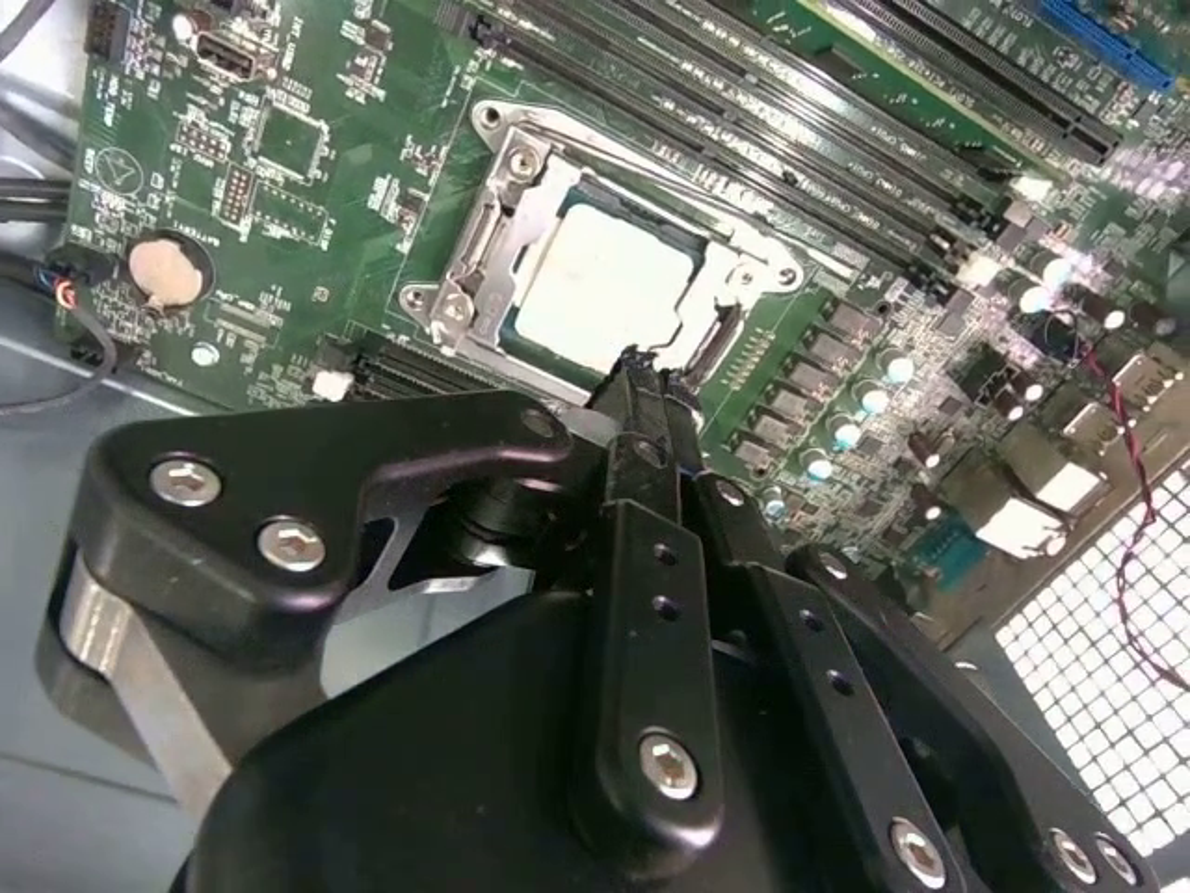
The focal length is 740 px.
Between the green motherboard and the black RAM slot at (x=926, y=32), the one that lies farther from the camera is the green motherboard.
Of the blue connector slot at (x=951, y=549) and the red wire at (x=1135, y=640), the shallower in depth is the red wire.
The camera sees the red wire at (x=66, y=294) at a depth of 19.6 centimetres.
